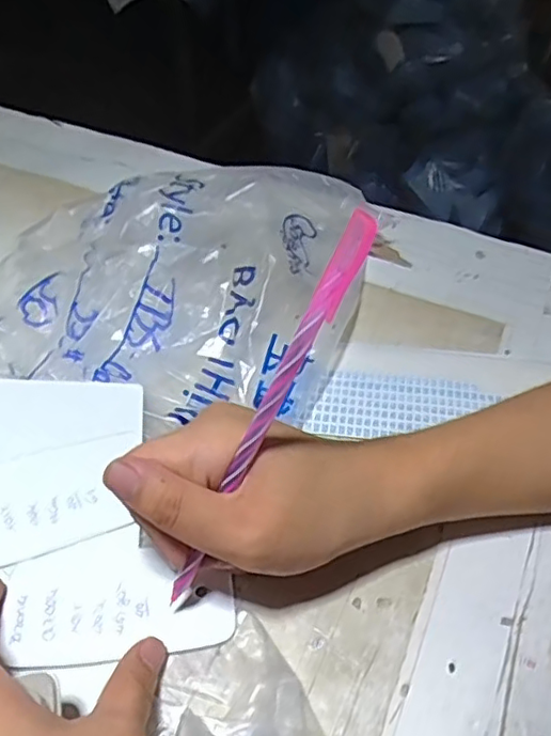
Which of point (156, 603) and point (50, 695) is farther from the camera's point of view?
point (156, 603)

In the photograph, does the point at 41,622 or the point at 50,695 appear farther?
the point at 41,622

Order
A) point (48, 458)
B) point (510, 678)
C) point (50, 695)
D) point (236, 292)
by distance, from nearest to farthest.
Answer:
point (50, 695) < point (510, 678) < point (48, 458) < point (236, 292)

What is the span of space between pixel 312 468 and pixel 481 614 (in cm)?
11.1

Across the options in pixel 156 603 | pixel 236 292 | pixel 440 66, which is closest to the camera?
pixel 156 603

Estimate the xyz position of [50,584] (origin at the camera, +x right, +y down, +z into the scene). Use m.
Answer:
(-0.106, 0.102, 0.298)

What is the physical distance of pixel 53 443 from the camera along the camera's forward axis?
0.340 meters

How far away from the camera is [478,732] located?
256mm

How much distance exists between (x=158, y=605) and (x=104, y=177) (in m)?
0.402

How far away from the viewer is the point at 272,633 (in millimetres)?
287

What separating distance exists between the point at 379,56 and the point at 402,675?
1925 mm

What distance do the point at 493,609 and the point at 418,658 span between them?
4.6cm

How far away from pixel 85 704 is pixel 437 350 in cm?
28.3

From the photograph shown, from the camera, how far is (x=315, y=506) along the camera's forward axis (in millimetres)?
262

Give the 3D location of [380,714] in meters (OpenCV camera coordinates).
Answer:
(0.043, 0.143, 0.260)

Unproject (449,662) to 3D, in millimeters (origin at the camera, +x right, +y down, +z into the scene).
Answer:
(75, 128, 273)

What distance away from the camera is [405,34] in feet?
5.744

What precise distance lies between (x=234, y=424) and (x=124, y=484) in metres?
0.050

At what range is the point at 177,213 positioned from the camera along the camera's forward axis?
413mm

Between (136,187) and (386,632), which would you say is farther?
(136,187)

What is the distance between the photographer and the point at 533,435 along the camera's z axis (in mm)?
295

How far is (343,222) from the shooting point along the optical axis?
1.597 feet

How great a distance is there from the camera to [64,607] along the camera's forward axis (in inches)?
11.54
